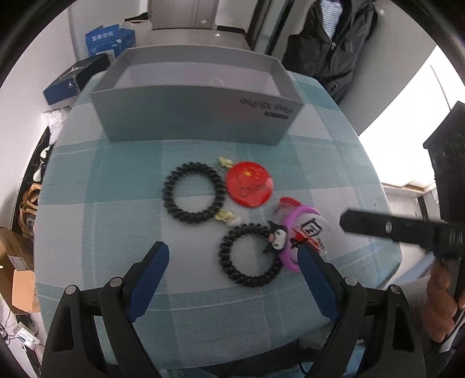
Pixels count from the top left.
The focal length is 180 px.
Input: Someone facing the camera is told to glance toward the dark jacket at pixel (312,54). With 12 o'clock straight ahead, should they glance nearer 9 o'clock or 3 o'clock?
Output: 9 o'clock
Input: If an ultrasonic sensor beside the lens pinged both, which echo would return first: the dark jacket at pixel (312,54) or the red disc at pixel (249,184)?
Output: The red disc
Input: If the arm drove the camera straight at either of the dark jacket at pixel (312,54) or the red disc at pixel (249,184) at the same speed, which would leave more time to stop before impact?
Output: The dark jacket
